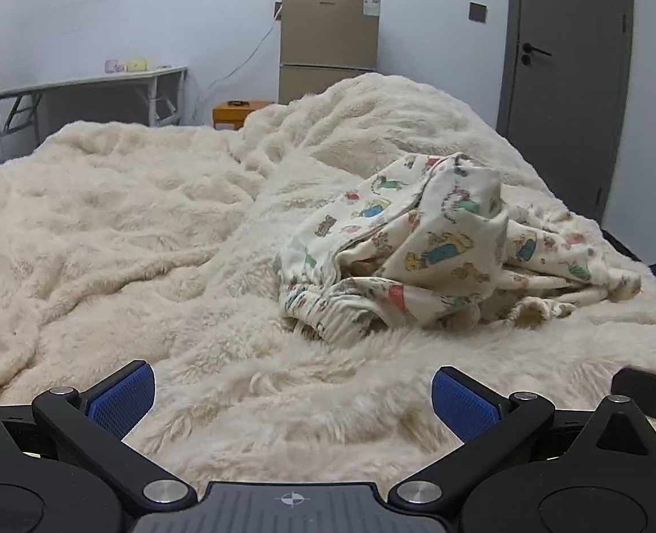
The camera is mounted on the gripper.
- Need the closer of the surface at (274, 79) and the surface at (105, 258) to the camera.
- The surface at (105, 258).
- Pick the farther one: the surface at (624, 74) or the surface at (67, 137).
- The surface at (624, 74).
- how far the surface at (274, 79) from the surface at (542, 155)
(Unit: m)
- 1.42 meters.
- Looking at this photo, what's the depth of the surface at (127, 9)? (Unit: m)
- 1.75 meters.
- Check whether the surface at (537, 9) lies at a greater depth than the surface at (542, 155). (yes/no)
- No.
